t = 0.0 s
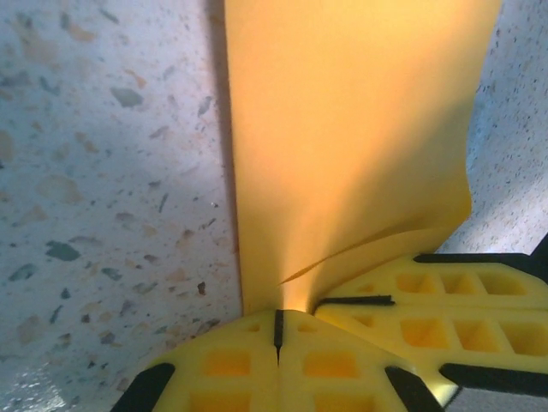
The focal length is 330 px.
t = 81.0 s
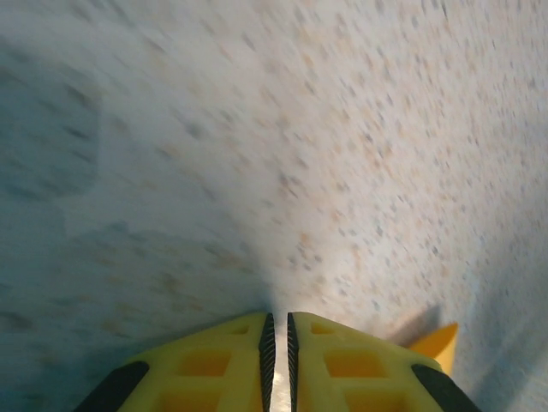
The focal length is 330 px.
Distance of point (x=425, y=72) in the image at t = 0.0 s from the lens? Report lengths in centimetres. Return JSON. {"result_cm": 8.9}
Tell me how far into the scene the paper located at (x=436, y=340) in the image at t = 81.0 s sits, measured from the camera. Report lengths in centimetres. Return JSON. {"result_cm": 14.4}
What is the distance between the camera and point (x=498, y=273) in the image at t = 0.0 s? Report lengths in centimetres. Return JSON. {"result_cm": 9.9}
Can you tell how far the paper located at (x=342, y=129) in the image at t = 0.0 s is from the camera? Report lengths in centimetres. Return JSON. {"result_cm": 8.0}
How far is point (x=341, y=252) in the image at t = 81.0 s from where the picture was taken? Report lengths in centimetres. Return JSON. {"result_cm": 10.8}
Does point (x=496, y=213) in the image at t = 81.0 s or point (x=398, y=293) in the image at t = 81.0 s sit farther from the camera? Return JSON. {"result": "point (x=496, y=213) in the image at t = 81.0 s"}
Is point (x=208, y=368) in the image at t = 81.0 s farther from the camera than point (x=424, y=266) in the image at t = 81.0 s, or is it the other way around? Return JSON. {"result": "point (x=424, y=266) in the image at t = 81.0 s"}
